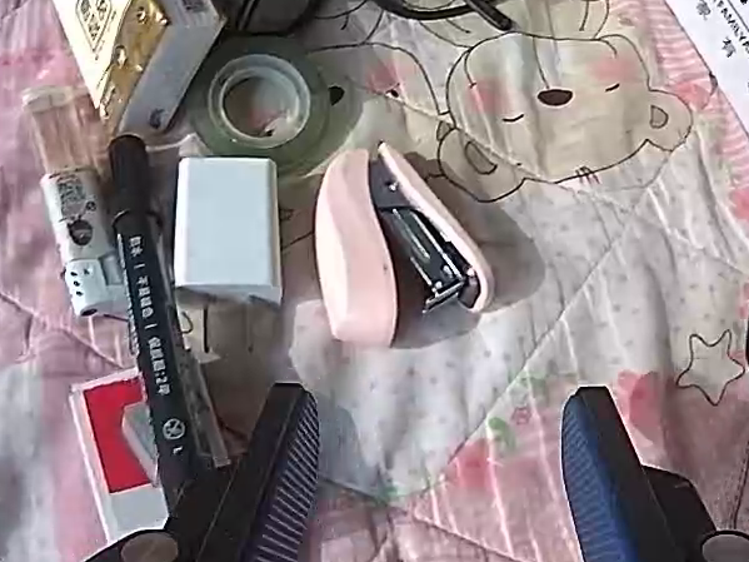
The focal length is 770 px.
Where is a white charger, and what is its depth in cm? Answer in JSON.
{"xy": [224, 234], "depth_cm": 21.2}
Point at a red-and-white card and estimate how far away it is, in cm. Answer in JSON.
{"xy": [119, 433], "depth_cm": 19.1}
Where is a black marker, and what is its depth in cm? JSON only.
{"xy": [149, 308], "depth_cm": 19.6}
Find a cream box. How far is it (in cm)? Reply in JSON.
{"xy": [133, 10], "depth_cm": 20.9}
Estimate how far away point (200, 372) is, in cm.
19.9
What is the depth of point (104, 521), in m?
0.18
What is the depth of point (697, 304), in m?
0.25
